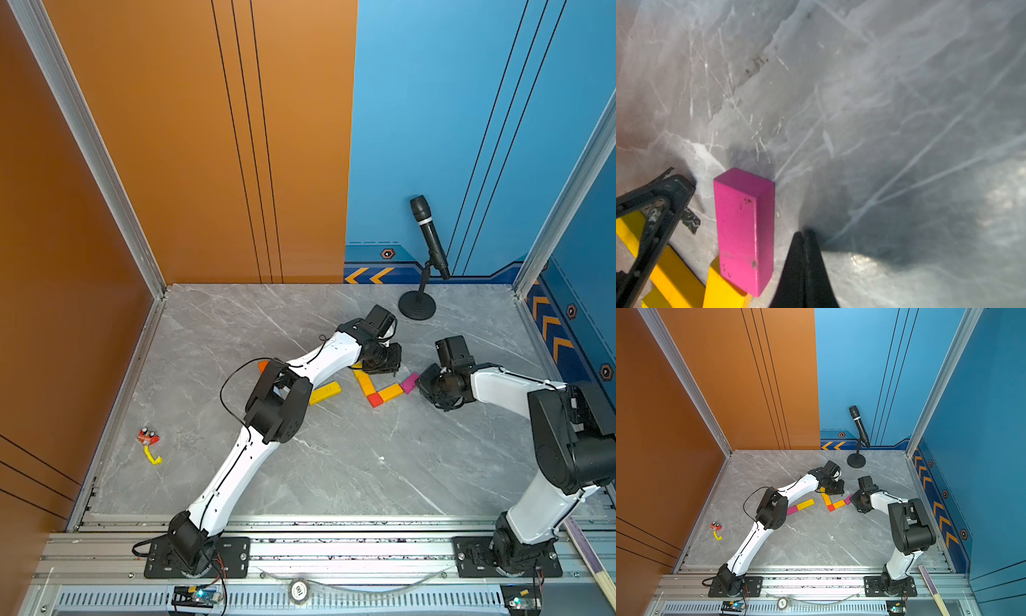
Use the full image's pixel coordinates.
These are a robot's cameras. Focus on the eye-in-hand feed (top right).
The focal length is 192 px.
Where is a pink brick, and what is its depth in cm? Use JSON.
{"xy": [744, 226], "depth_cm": 9.6}
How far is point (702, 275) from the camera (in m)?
0.159
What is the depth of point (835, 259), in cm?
9.3
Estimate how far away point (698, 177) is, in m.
0.127
